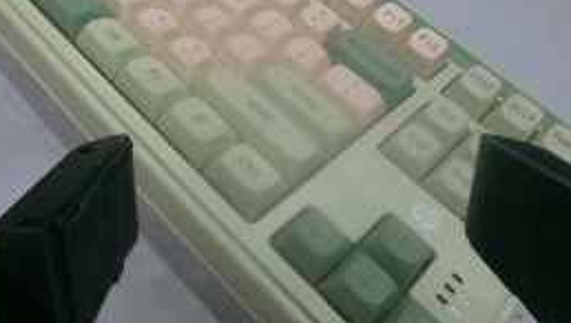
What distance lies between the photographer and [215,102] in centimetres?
16.4

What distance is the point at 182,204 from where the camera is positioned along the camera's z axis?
0.146 m

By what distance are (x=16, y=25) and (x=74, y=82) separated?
0.036m

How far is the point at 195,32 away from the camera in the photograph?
0.600ft

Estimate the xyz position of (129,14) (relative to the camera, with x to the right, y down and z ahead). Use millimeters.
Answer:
(-59, -56, 178)

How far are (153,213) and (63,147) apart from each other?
0.136ft

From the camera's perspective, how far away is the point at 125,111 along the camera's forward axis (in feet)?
0.515

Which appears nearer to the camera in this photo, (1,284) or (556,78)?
(1,284)

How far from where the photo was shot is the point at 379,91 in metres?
0.187

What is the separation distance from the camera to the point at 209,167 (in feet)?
0.492

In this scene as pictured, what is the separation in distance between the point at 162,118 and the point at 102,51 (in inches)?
1.33

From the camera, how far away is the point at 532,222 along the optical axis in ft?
0.277

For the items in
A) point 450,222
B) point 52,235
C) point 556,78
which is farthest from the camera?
point 556,78

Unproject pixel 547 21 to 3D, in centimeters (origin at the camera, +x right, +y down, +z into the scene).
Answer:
(18.0, -9.7, 33.4)

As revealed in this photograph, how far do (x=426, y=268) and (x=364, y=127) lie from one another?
54mm

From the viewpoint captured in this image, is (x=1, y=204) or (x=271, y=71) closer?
(x=1, y=204)

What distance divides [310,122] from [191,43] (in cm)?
5.3

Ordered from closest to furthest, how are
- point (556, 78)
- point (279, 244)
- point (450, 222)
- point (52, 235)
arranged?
point (52, 235) → point (279, 244) → point (450, 222) → point (556, 78)

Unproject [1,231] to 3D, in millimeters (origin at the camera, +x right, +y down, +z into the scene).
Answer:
(-38, 9, 63)

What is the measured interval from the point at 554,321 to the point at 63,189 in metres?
0.081

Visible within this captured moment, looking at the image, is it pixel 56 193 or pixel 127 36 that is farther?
pixel 127 36

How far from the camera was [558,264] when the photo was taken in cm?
7.9

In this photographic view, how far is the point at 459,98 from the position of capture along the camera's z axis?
197mm
